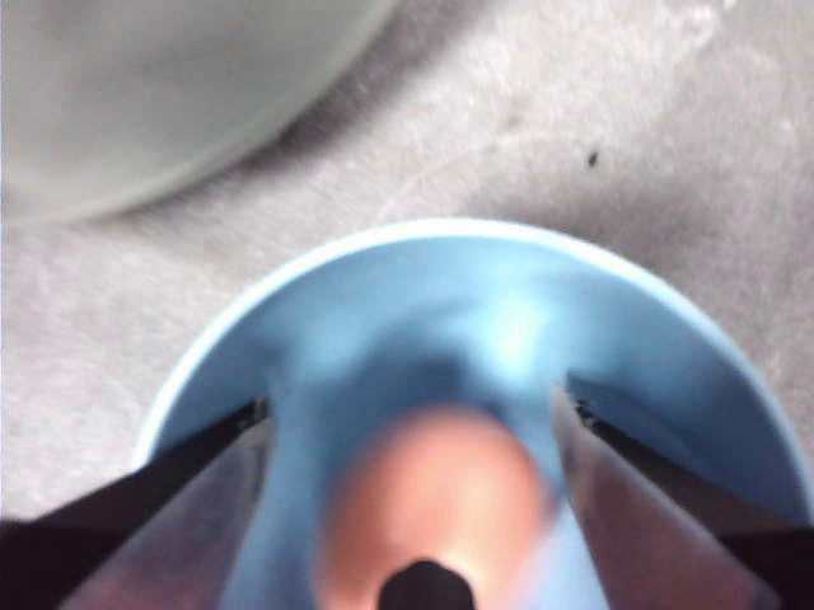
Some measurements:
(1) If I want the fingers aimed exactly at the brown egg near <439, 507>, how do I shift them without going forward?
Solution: I'd say 0.5 cm to the right and 0.9 cm down.
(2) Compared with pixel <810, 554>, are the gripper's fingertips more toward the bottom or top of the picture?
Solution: The gripper's fingertips are closer to the top edge than pixel <810, 554>.
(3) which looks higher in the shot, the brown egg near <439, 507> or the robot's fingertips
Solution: The robot's fingertips are higher in the shot.
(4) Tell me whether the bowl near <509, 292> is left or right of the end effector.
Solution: Should be right.
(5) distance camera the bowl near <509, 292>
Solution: I'd estimate 12.4 cm.
